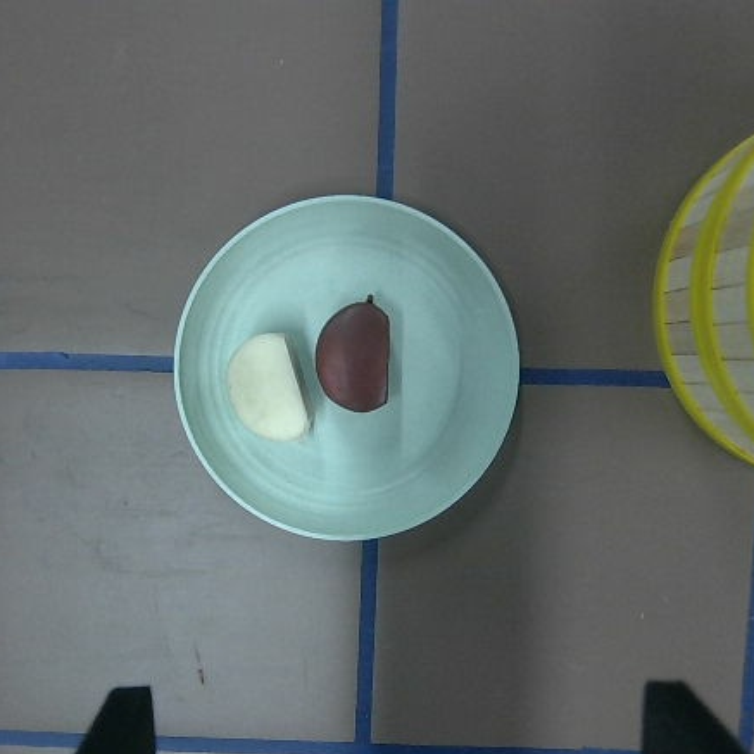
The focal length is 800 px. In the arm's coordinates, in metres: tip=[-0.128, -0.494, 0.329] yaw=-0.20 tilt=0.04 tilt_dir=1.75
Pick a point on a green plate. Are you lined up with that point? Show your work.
Green plate: pixel (370, 475)
Going straight down, the gripper lands at: (360, 476)
Error right in the image ≈ 0.006 m
Error up in the image ≈ 0.000 m
Image right, in the arm's axes = (cos(yaw), sin(yaw)) = (cos(-0.20), sin(-0.20)) = (0.980, -0.199)
Image up, in the arm's axes = (-sin(yaw), cos(yaw)) = (0.199, 0.980)
Move = error right * image right + error up * image up = 0.006 * (0.980, -0.199) + 0.000 * (0.199, 0.980) = (0.006, -0.001) m
Goal = tip + move = (-0.128, -0.494) + (0.006, -0.001) = (-0.122, -0.495) m
Length of the move = sqrt(0.006^2 + (-0.001)^2) = 0.006 m
Lined up (within 0.02 m)? 0.006 < 0.02, so yes
